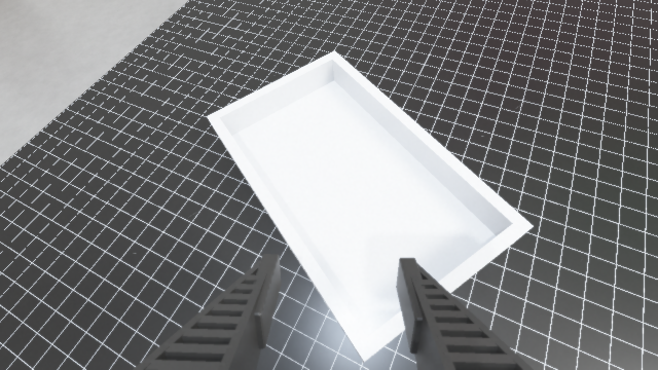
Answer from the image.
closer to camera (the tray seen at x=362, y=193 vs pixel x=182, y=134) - the tray seen at x=362, y=193
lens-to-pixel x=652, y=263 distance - 16.9 centimeters
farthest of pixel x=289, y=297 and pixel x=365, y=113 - pixel x=365, y=113
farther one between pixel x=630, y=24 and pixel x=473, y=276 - pixel x=630, y=24
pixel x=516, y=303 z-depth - 16.5 centimeters
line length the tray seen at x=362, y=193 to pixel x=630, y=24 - 27.4 centimeters
